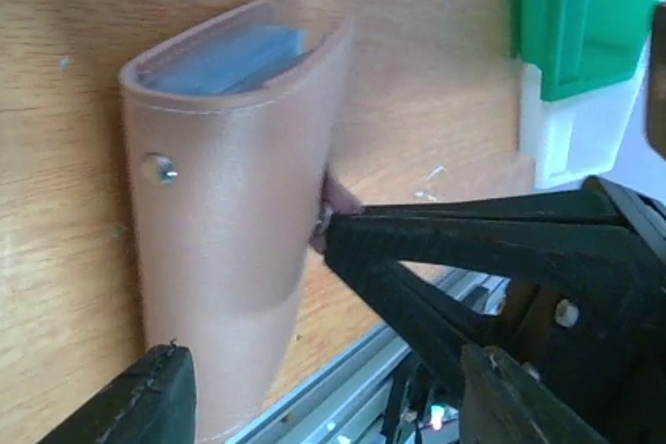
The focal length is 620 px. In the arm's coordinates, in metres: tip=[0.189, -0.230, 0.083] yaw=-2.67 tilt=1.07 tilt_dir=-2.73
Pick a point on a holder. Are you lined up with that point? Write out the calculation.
Holder: at (225, 211)
Going straight down, the gripper lands at: (13, 234)
Error right in the picture ~ 0.026 m
Error up in the picture ~ 0.002 m
Picture right, in the arm's axes = (cos(yaw), sin(yaw)) = (cos(-2.67), sin(-2.67)) = (-0.891, -0.454)
Picture up, in the arm's axes = (-sin(yaw), cos(yaw)) = (0.454, -0.891)
Move = error right * picture right + error up * picture up = 0.026 * (-0.891, -0.454) + 0.002 * (0.454, -0.891) = (-0.022, -0.014) m
New position = tip + move = (0.189, -0.230) + (-0.022, -0.014) = (0.167, -0.244) m
Length of the move = sqrt((-0.022)**2 + (-0.014)**2) = 0.026 m
Lined up (within 0.02 m)? 0.026 >= 0.02, so no
